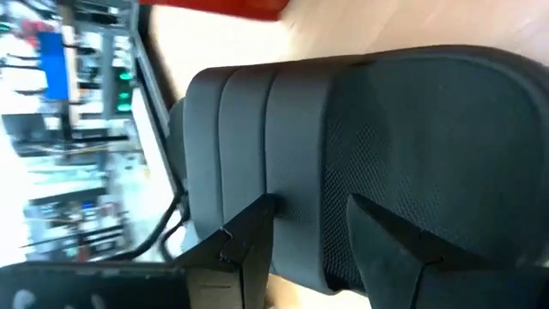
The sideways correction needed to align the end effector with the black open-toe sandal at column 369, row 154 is 0.023 m to the right.
